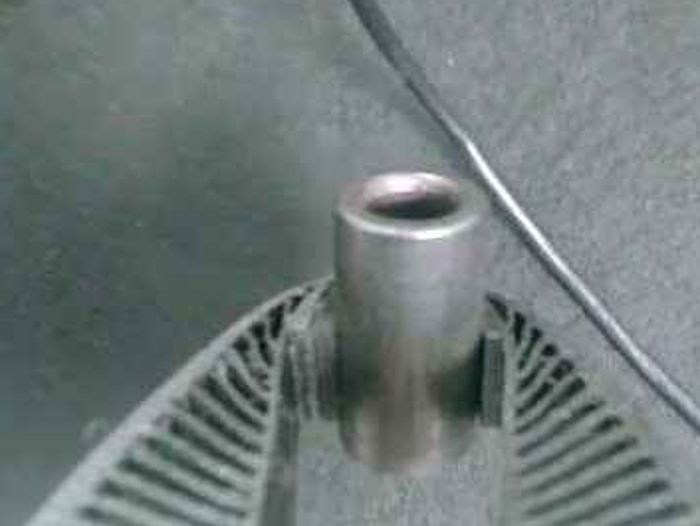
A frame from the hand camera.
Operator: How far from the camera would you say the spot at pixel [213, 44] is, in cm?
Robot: 19.5
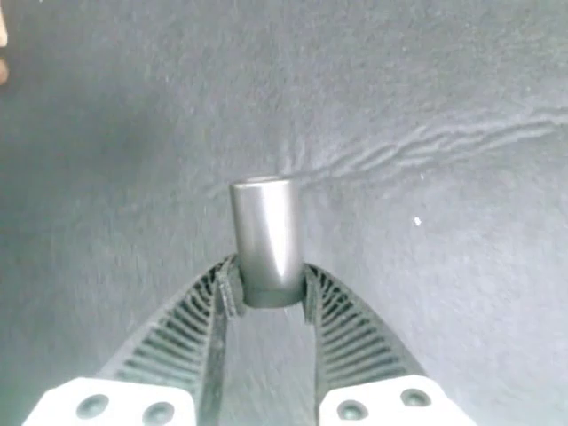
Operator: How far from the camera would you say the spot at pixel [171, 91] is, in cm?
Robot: 22.6
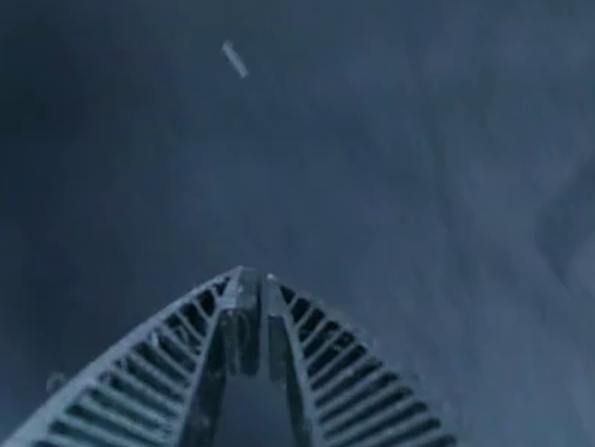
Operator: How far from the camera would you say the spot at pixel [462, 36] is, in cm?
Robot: 27.9
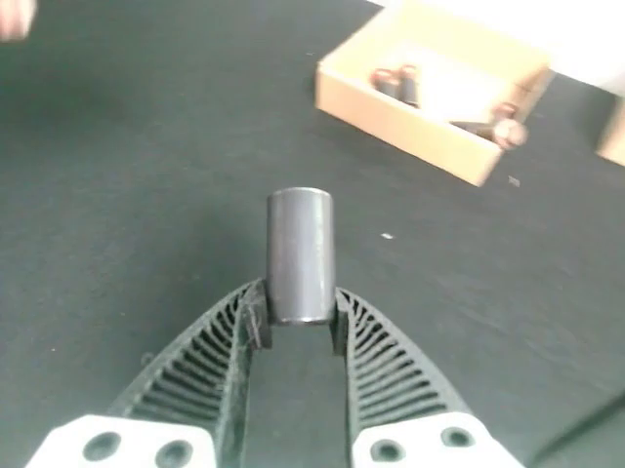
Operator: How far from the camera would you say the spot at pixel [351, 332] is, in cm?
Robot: 11.0
